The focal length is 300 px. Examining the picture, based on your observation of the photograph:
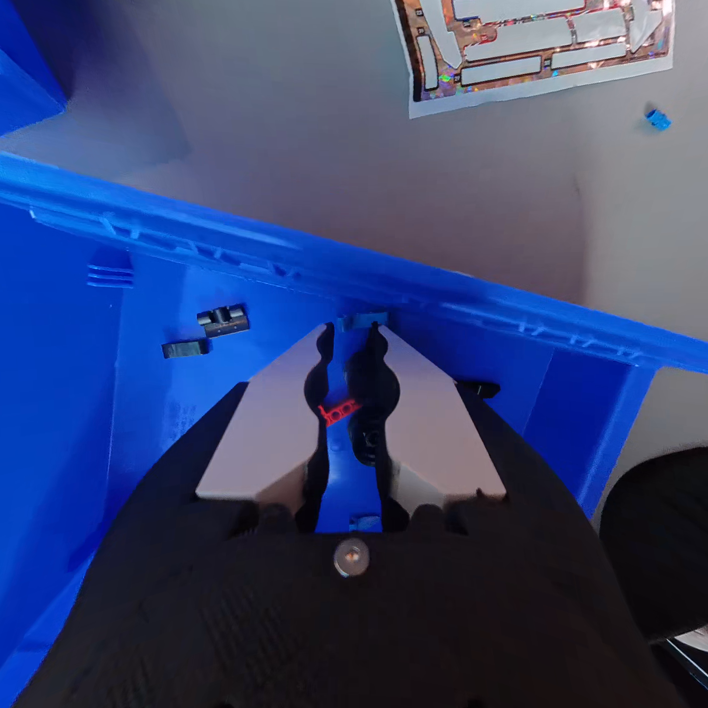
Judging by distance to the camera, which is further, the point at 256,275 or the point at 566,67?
the point at 566,67

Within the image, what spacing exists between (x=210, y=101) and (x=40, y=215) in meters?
0.098

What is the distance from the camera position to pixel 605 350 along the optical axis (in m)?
0.130

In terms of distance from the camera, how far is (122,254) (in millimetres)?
149

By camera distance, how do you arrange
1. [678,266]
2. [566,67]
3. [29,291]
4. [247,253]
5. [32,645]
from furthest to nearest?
1. [678,266]
2. [566,67]
3. [32,645]
4. [29,291]
5. [247,253]

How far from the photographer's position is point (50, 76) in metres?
0.129

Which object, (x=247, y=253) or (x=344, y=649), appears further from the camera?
(x=247, y=253)

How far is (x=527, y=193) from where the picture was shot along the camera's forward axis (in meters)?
0.178

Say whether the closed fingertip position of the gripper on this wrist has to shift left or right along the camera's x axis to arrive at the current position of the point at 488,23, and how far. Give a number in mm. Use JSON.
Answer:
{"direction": "right", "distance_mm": 70}

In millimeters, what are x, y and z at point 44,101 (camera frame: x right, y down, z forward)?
(-114, -93, 109)

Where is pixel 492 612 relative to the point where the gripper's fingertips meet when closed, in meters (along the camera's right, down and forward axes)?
(0.021, 0.053, -0.108)

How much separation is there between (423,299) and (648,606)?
362mm

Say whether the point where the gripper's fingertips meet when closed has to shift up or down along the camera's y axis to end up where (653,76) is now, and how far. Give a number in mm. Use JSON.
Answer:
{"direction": "up", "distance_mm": 147}

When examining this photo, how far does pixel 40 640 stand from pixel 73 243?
186mm

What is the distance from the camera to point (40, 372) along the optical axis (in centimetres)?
11.9

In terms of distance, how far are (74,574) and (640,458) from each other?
39.4 cm

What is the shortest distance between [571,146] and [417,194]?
0.097 meters

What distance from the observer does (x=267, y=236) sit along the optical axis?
68 mm

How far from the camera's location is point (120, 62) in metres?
0.137

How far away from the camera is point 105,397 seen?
0.161 metres

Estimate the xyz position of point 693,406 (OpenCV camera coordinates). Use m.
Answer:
(0.266, 0.041, 0.232)

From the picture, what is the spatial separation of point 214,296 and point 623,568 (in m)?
0.373

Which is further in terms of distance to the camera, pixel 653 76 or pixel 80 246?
pixel 653 76

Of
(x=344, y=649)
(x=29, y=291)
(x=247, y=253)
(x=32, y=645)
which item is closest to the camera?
(x=344, y=649)

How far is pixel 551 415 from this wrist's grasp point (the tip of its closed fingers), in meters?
0.146

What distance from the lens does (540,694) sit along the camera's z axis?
0.123 ft

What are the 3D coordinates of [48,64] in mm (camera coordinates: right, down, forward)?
(-137, -130, 133)
